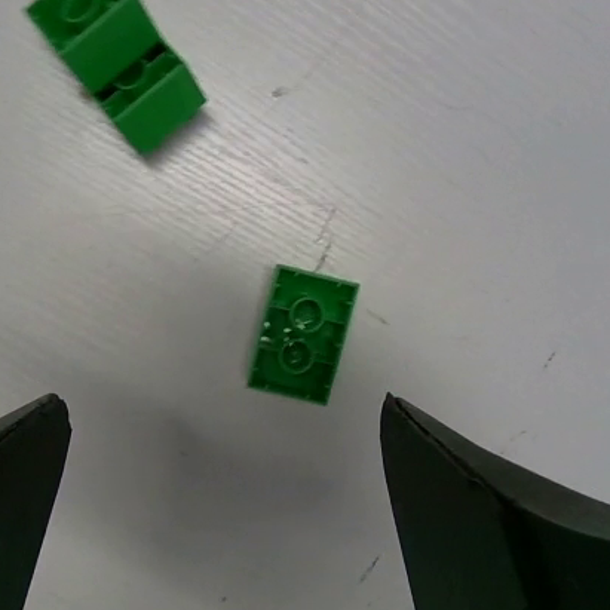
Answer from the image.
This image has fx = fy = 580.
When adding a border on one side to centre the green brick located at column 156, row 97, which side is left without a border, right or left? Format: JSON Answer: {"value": "right"}
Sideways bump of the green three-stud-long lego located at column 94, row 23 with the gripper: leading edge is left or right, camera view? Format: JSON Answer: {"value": "left"}
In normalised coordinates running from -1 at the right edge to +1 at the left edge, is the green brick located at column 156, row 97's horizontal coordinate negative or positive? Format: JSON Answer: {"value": "positive"}
